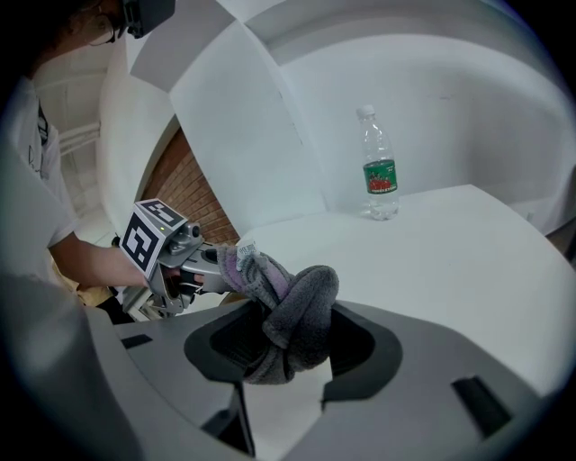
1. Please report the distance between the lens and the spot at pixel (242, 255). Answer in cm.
10.1
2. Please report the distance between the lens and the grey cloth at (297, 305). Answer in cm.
8.2
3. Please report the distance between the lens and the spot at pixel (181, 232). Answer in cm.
17.0
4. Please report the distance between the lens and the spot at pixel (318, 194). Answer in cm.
40.1
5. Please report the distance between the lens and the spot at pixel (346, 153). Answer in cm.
46.2
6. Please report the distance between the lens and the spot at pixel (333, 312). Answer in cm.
8.4
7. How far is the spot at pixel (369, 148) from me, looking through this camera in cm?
21.3
